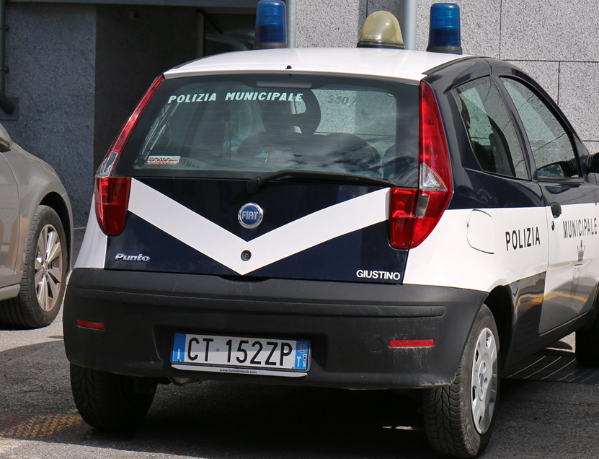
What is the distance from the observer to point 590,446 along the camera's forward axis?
869 cm

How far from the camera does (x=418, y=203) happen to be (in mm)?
7524

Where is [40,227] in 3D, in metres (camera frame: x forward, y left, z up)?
(13.83, 1.72, 0.01)

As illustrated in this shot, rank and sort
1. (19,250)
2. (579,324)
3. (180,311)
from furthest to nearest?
(19,250) > (579,324) > (180,311)

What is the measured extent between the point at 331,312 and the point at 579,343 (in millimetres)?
4815

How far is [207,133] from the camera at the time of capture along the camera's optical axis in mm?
8086

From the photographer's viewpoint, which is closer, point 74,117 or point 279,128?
point 279,128

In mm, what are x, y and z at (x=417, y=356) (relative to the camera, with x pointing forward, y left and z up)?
(7466, -424, -457)

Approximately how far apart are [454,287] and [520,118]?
216 cm

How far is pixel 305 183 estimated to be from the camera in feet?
25.1

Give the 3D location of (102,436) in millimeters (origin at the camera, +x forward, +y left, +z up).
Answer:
(8638, 816, -857)

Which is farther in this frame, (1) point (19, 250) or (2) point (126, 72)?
(2) point (126, 72)

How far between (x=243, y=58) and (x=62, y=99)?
18.1 metres

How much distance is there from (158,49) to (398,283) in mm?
23036

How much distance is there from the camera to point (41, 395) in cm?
1018

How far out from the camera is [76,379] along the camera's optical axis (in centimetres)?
852

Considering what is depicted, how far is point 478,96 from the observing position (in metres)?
8.87

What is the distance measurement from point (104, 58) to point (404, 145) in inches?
777

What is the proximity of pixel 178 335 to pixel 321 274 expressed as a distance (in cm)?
63

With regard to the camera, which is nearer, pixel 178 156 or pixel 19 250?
pixel 178 156

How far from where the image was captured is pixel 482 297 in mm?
7841

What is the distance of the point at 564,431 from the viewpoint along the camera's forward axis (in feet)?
30.0

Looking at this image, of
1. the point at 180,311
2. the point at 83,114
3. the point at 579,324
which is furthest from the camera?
the point at 83,114
